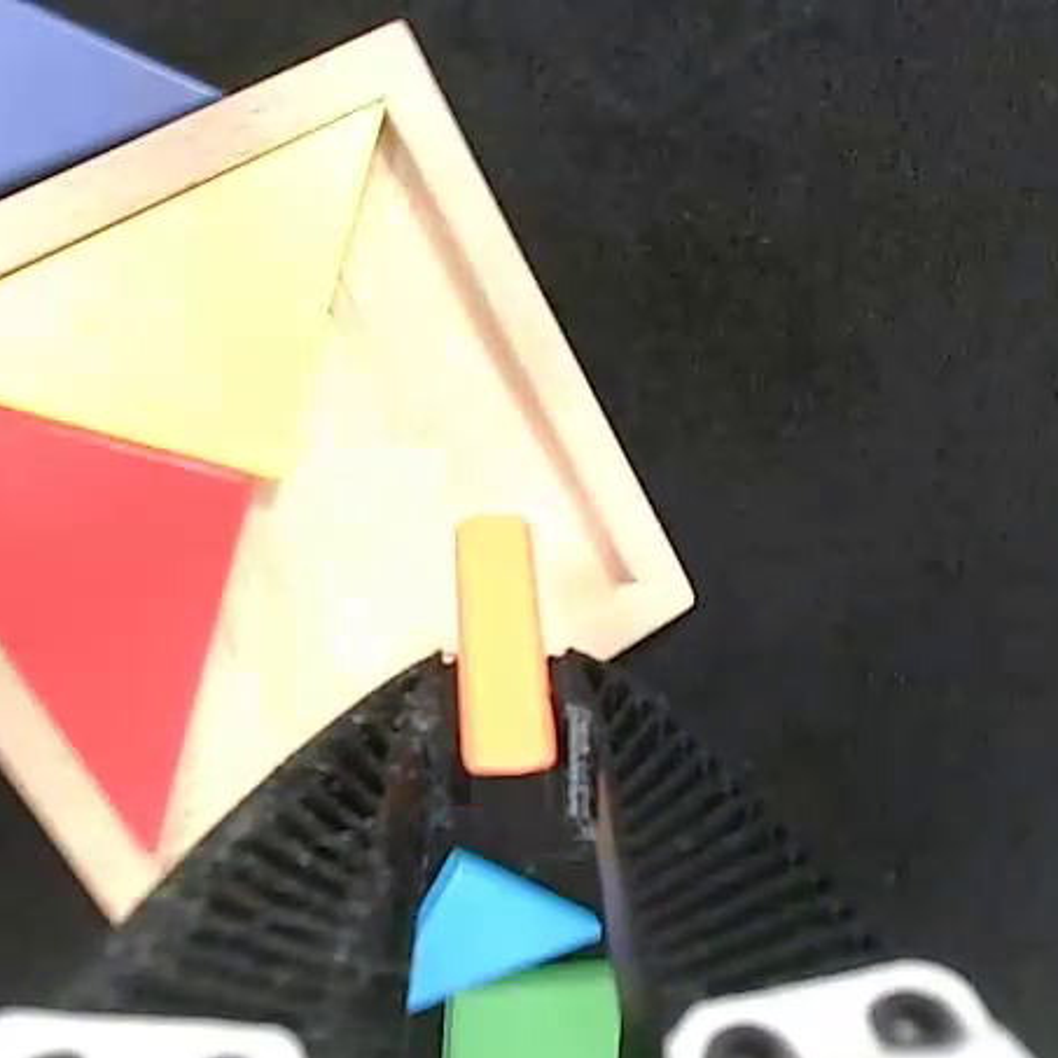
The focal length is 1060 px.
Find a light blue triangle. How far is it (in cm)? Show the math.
Location: (486, 919)
Endpoints: (462, 850), (507, 975)
Size in pixels = sqrt((507 - 462)**2 + (975 - 850)**2) = 133 px
Physical size ~ 2.8 cm
Distance = focal length * physical size / size in pixels = 1060 * 2.8 / 133 = 22.3 cm
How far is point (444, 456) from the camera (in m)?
0.21
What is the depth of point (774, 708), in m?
0.23
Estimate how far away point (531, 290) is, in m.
0.21
